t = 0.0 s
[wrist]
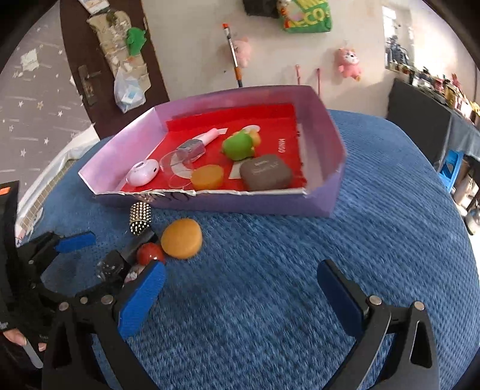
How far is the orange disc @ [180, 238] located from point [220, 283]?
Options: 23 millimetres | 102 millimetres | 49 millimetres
49 millimetres
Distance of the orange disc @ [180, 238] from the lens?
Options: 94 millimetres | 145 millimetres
145 millimetres
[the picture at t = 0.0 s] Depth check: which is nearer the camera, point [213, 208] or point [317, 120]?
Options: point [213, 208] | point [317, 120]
point [213, 208]
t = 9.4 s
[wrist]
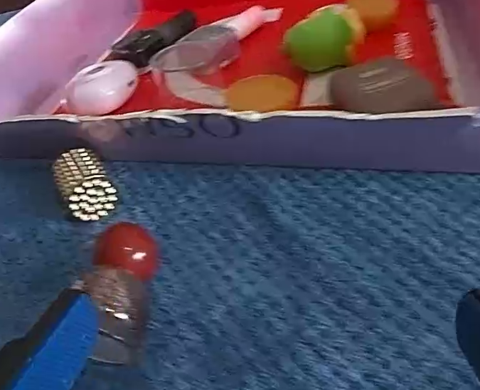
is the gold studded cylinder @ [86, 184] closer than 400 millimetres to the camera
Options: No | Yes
Yes
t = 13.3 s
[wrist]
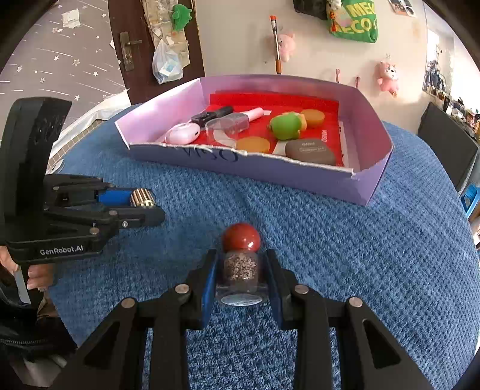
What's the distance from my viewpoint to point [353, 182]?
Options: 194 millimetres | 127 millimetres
127 millimetres
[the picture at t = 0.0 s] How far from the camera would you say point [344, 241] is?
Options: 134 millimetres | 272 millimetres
134 millimetres
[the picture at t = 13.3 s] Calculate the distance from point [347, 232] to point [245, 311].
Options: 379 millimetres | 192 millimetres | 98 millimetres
98 millimetres
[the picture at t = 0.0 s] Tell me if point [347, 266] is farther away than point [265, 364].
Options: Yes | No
Yes
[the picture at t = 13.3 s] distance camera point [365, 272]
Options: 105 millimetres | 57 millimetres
105 millimetres
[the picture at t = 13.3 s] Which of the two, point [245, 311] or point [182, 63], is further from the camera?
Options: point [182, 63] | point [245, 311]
point [182, 63]
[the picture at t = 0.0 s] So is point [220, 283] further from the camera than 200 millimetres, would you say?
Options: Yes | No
No
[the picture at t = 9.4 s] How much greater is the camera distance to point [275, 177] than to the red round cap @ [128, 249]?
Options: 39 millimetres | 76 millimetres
39 millimetres
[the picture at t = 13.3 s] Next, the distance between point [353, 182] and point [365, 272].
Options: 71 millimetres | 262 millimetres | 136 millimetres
71 millimetres
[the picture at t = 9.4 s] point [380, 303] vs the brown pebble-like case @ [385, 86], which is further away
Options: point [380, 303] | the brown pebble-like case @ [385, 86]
the brown pebble-like case @ [385, 86]
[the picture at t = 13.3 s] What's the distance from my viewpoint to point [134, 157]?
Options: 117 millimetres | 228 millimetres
228 millimetres
